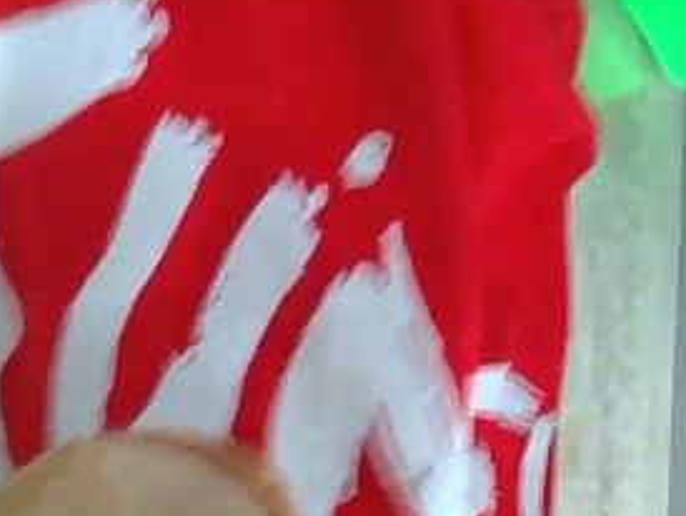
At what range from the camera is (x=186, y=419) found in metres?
0.121

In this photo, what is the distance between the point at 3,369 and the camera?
9.7 centimetres

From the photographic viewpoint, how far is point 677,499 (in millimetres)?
693

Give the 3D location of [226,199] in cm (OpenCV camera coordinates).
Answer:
(-1.5, -0.7, 12.7)

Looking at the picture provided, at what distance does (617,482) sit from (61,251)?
422 mm

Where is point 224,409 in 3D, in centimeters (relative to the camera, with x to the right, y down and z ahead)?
(-1.5, 2.0, 12.5)

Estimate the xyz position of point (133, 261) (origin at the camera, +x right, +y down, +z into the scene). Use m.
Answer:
(-0.024, 0.001, 0.114)

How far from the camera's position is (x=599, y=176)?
0.432 metres

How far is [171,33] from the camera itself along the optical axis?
119 mm

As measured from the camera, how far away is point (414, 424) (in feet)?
0.575

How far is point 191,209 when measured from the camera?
122 mm

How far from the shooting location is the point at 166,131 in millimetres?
118

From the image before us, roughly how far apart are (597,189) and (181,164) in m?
0.332

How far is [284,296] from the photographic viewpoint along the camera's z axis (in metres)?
0.134
